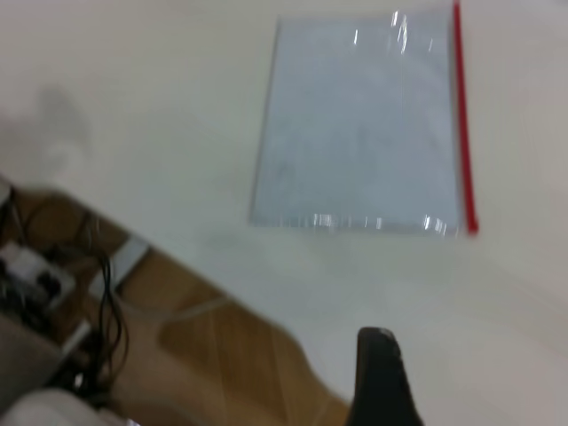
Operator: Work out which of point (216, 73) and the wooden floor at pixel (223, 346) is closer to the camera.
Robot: point (216, 73)
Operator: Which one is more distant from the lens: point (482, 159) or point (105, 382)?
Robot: point (105, 382)
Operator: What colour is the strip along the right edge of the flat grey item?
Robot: The strip is red.
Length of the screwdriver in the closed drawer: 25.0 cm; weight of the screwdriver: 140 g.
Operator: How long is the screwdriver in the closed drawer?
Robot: 25.0 cm
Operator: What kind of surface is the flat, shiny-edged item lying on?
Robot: It is lying on a plain white tabletop.
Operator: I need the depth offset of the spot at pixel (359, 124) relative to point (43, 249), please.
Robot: around -89.1 centimeters
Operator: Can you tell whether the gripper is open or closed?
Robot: No, only a dark part shows at the bottom edge, so it isn't clear whether the gripper is open or closed.
